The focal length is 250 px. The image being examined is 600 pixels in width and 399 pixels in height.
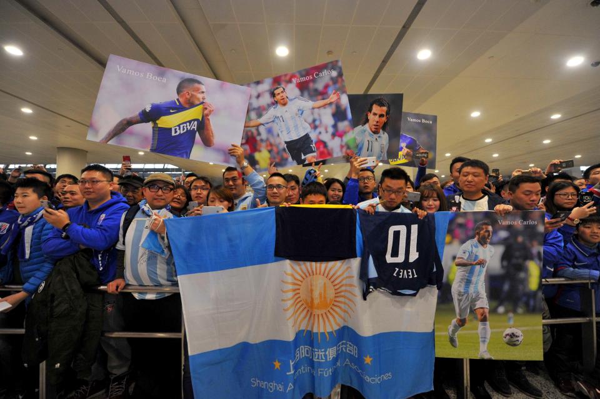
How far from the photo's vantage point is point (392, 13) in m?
4.01

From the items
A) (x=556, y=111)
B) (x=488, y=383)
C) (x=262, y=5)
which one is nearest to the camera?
(x=488, y=383)

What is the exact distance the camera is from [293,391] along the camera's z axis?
178 cm

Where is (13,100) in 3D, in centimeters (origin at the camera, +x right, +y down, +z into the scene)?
(-866, -299, 741)

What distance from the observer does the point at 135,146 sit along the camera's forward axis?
2.02 m

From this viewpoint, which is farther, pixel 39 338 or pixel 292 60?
pixel 292 60

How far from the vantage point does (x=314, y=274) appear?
72.3 inches

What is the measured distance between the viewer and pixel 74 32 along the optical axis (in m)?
4.57

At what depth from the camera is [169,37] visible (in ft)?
15.3

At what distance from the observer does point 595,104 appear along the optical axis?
768 centimetres

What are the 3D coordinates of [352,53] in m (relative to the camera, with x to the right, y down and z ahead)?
(1.08, -3.01, 5.07)

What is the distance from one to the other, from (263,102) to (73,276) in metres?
2.08

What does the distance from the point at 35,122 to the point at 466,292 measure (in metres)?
13.9

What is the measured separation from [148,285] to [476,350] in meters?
2.63

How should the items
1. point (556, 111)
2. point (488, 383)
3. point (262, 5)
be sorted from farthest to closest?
point (556, 111) > point (262, 5) > point (488, 383)

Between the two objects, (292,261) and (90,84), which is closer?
(292,261)

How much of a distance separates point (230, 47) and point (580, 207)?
565 cm

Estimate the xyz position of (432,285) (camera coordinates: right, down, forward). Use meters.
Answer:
(1.02, 0.66, 1.88)

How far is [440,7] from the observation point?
390cm

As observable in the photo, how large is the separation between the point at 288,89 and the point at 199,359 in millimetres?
2407

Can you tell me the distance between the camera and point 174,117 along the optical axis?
7.00ft

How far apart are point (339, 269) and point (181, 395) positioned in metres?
1.71
